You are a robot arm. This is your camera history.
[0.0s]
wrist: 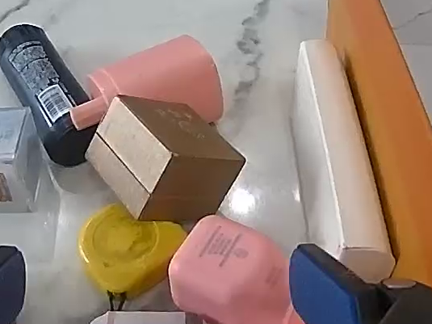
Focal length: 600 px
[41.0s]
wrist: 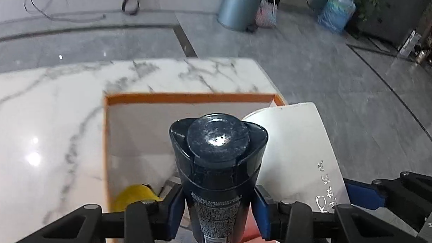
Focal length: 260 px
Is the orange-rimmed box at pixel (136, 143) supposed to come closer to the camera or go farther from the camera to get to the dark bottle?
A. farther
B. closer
B.
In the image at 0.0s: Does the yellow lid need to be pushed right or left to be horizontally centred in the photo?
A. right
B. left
A.
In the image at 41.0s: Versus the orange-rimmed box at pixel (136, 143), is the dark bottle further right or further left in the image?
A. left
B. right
B.
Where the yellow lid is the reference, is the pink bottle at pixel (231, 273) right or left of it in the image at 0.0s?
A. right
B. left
A.
